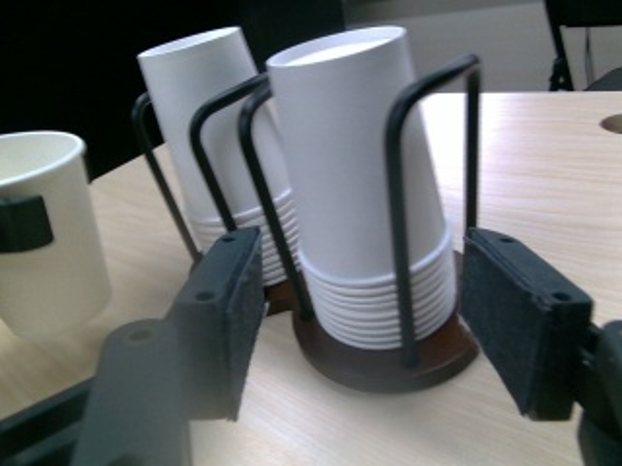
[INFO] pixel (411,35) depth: 161.3 cm.
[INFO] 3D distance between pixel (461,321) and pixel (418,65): 165.2 cm.
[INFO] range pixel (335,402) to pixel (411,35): 169.1 cm.
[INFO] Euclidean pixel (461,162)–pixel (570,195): 9.8 cm.
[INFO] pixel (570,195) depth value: 28.8 cm.
